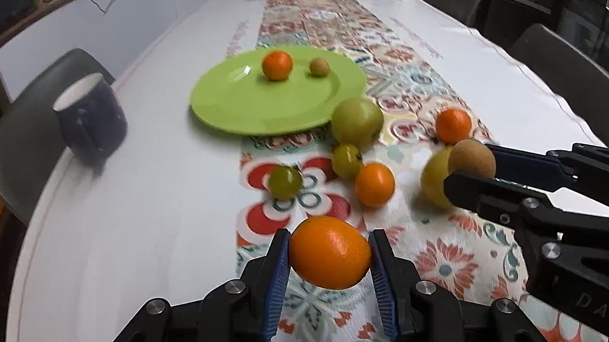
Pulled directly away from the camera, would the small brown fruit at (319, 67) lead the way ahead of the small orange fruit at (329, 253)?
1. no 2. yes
2. yes

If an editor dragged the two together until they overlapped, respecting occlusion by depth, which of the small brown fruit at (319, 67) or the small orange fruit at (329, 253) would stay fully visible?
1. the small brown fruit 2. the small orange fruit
2. the small orange fruit

